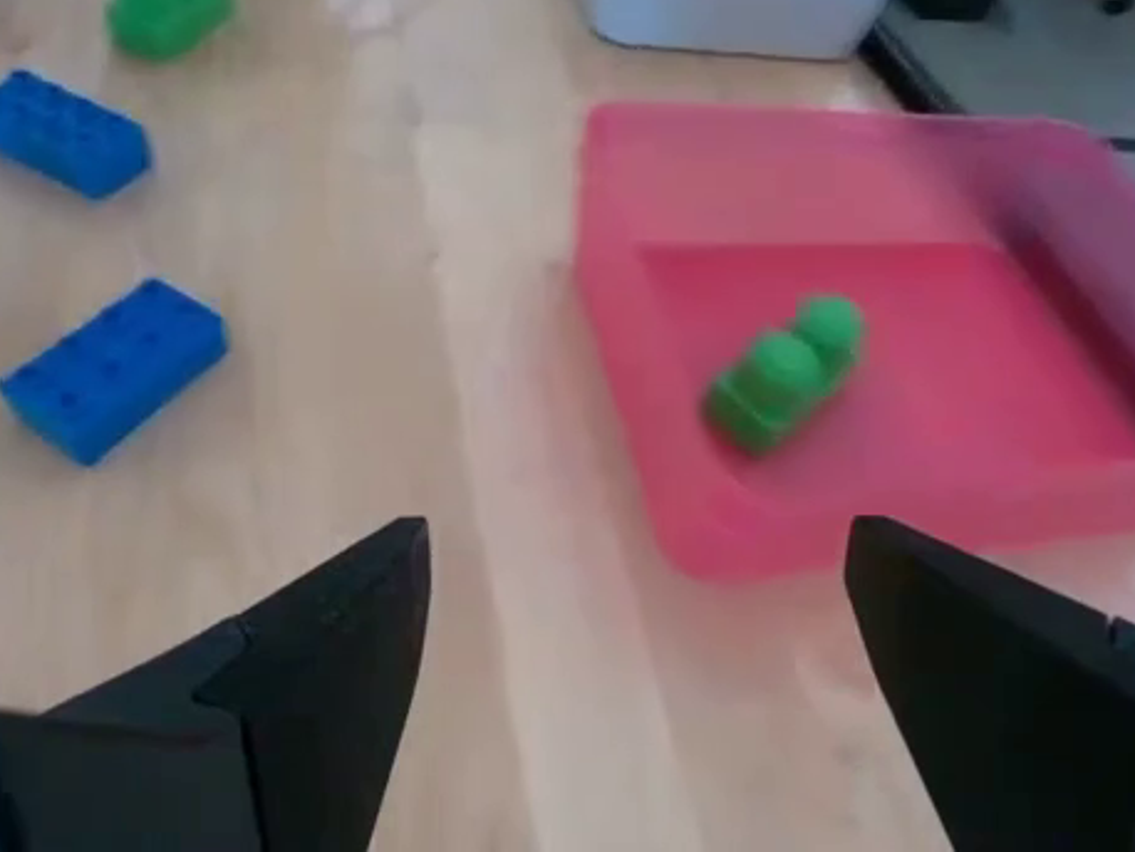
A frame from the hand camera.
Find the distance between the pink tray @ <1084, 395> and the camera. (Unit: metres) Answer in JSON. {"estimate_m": 0.35}
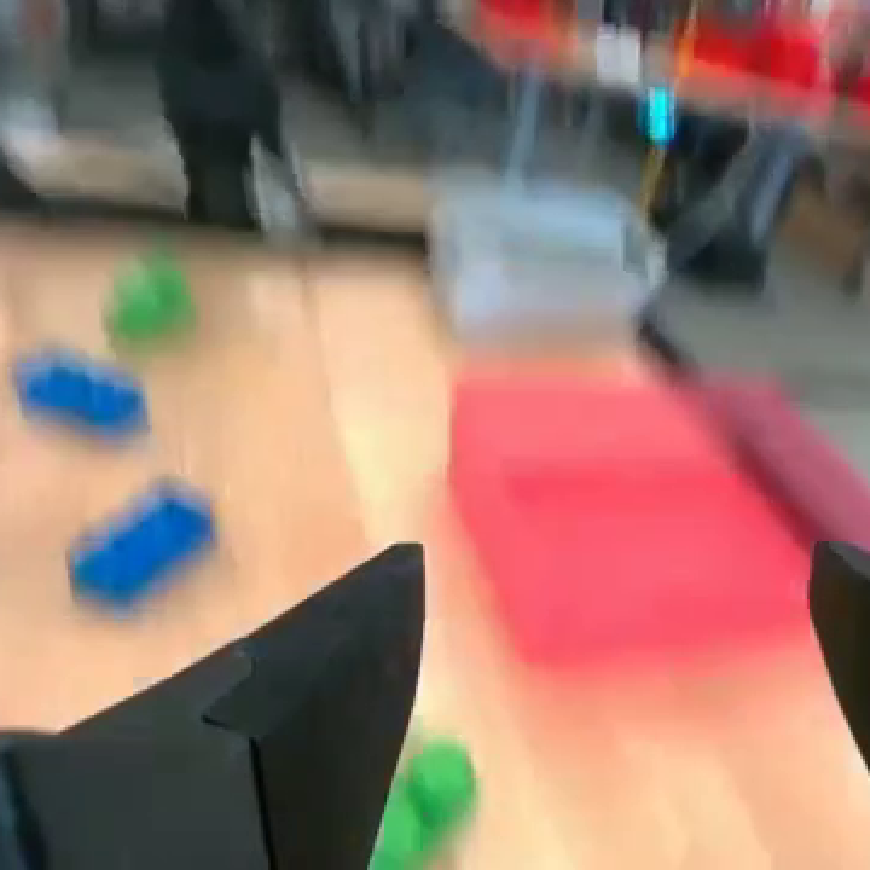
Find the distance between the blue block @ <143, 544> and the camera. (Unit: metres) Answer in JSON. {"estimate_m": 0.35}
